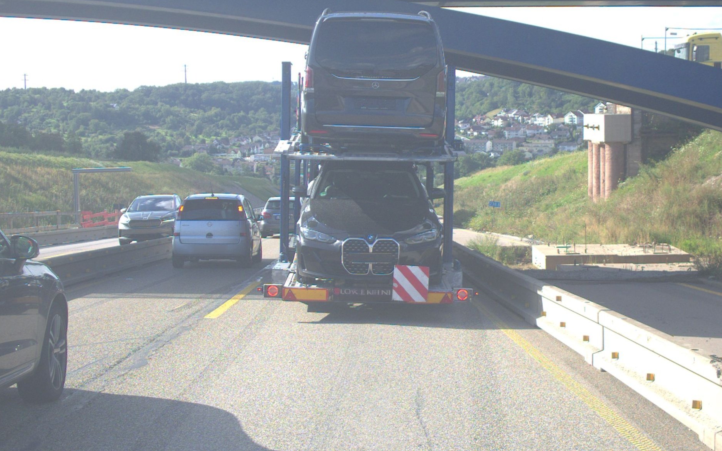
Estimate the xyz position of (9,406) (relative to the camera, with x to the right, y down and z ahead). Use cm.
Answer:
(-233, 119, 877)

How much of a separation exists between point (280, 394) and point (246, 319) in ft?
20.4

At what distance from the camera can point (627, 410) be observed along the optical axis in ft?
31.6

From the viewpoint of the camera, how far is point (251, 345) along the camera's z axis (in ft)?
44.4

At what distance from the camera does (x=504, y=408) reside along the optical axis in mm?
9669

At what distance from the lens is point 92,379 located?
35.3 feet

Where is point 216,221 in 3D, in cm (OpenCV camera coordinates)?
(-296, -8, 2711)

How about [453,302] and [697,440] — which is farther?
[453,302]

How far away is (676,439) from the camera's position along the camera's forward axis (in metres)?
8.40

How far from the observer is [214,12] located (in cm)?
2878

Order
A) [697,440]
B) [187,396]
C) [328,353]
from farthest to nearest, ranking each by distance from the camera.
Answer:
[328,353] > [187,396] > [697,440]

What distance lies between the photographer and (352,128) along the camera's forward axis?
16.2m

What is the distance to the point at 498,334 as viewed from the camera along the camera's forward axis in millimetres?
14707

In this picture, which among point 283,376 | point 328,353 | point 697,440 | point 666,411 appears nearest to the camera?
point 697,440

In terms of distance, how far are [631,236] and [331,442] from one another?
33410 mm

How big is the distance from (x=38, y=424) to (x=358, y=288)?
7938 millimetres

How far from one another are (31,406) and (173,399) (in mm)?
1400

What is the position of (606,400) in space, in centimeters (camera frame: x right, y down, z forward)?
(185, 131, 1001)

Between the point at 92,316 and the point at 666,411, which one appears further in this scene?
the point at 92,316

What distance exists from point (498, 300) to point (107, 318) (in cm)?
613

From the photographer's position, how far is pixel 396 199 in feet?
53.8

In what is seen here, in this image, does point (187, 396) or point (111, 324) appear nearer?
point (187, 396)

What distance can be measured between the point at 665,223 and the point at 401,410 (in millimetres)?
34073
